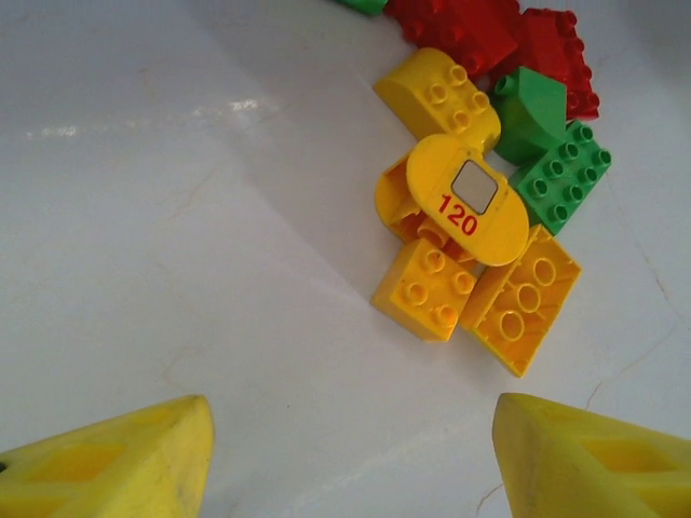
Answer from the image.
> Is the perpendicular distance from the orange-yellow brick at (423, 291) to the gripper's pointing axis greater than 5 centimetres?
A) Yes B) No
B) No
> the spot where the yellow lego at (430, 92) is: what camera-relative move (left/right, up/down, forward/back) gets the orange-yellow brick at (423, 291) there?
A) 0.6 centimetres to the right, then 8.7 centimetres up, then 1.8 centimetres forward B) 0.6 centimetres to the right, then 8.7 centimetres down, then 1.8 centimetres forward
A) 0.6 centimetres to the right, then 8.7 centimetres up, then 1.8 centimetres forward
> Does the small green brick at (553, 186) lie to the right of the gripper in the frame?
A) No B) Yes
B) Yes
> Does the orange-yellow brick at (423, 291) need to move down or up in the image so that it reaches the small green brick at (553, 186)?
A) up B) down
A) up
